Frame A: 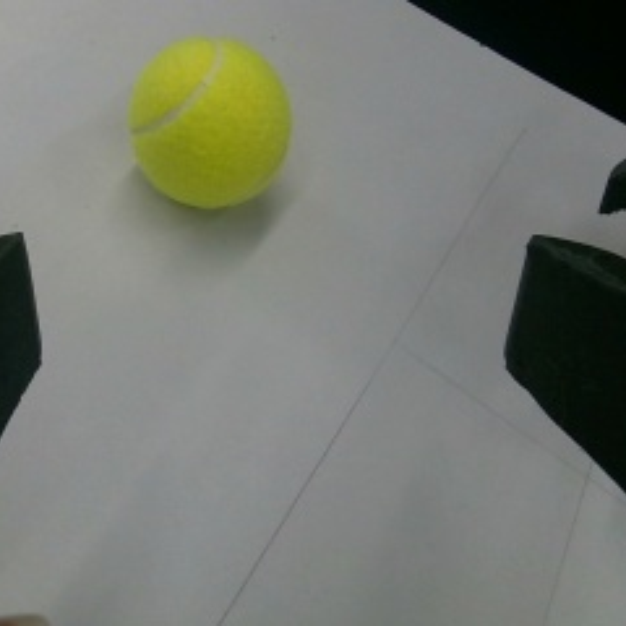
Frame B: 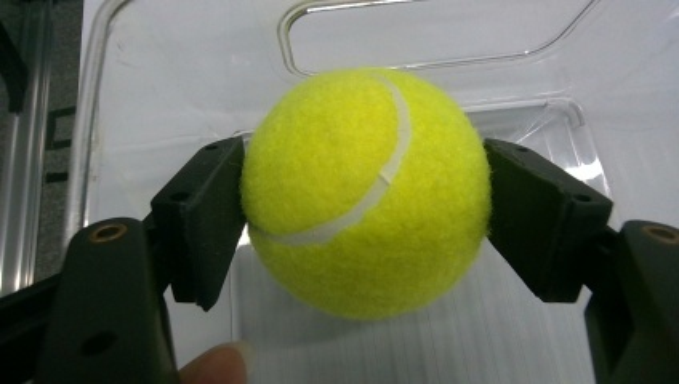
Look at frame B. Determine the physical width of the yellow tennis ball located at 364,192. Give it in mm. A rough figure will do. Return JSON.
{"answer_mm": 68}

